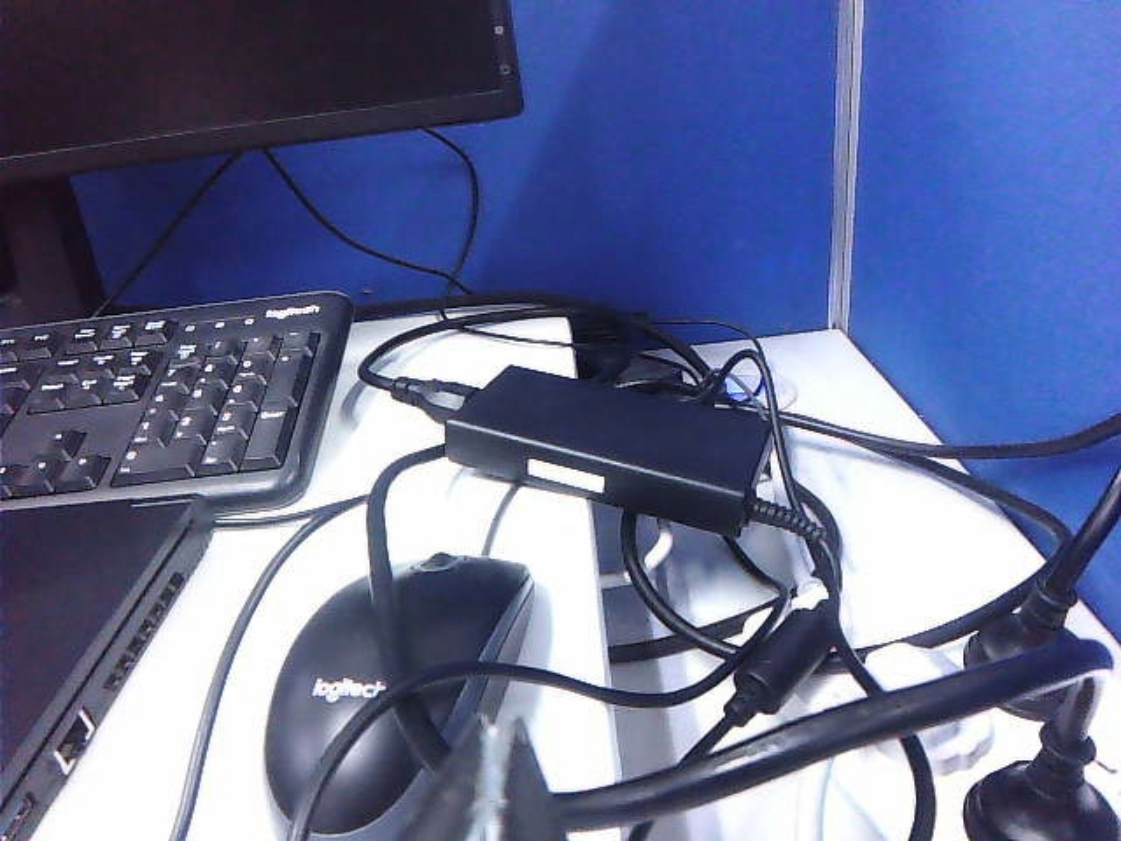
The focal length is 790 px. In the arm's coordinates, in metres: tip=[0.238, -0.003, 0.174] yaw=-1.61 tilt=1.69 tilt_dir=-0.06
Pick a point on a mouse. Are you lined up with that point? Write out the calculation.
Mouse: pixel (330, 643)
Where the gripper would land, going straight down: below the image
Gap right in the image ≈ -0.068 m
Gap up in the image ≈ 0.100 m
Image right, in the arm's axes = (cos(yaw), sin(yaw)) = (cos(-1.61), sin(-1.61)) = (-0.039, -0.999)
Image up, in the arm's axes = (-sin(yaw), cos(yaw)) = (0.999, -0.039)
Move = gap right × image right + gap up × image up = -0.068 × (-0.039, -0.999) + 0.100 × (0.999, -0.039) = (0.103, 0.064) m
New position = tip + move = (0.238, -0.003) + (0.103, 0.064) = (0.341, 0.061) m
Distance to move = √(0.103² + 0.064²) = 0.121 m
Lined up (within 0.02 m)? 0.121 ≥ 0.02, so no
